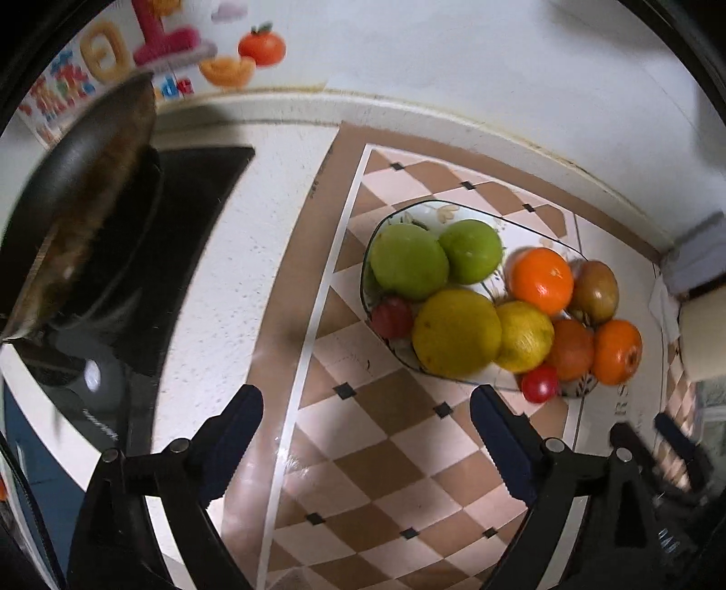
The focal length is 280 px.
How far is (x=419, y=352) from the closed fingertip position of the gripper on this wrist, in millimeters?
60

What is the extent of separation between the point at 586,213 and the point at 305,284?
39.6 cm

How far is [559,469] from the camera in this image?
5.5cm

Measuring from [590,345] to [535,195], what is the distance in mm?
210

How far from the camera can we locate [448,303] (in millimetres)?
171

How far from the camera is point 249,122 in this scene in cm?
29.8

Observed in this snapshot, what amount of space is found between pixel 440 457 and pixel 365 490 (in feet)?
0.22

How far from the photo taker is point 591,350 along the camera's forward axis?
0.583ft

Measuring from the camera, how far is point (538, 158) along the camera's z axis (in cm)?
26.4

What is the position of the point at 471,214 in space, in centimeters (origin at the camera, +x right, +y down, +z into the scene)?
(10.1, -8.8, 23.9)

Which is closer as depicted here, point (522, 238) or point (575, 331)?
point (575, 331)

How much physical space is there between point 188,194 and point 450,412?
1.169 ft

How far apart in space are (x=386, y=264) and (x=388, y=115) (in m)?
0.22

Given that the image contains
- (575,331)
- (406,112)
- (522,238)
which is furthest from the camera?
(406,112)

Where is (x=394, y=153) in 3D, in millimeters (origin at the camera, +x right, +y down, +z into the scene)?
(35, -180, 287)

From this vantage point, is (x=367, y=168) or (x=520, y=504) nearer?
(x=520, y=504)

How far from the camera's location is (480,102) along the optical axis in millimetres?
231

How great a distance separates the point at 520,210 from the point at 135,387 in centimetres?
46.0

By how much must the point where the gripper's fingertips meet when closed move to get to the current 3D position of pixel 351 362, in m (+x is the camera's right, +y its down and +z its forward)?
(-0.010, 0.010, 0.092)

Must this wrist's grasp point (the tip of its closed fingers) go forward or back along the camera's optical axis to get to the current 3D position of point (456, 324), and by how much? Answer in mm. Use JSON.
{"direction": "forward", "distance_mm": 32}

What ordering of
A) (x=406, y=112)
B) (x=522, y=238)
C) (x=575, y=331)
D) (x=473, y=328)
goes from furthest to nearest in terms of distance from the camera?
(x=406, y=112) > (x=522, y=238) > (x=575, y=331) > (x=473, y=328)

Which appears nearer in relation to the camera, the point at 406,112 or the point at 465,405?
the point at 465,405

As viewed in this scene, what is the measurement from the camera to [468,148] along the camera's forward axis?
0.29 m

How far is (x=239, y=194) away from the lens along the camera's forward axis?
0.26 metres

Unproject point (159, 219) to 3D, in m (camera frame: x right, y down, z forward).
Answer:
(-0.237, -0.102, 0.245)

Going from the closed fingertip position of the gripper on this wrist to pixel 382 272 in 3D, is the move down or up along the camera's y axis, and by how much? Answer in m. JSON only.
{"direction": "up", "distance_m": 0.059}

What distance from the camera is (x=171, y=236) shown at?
9.46 inches
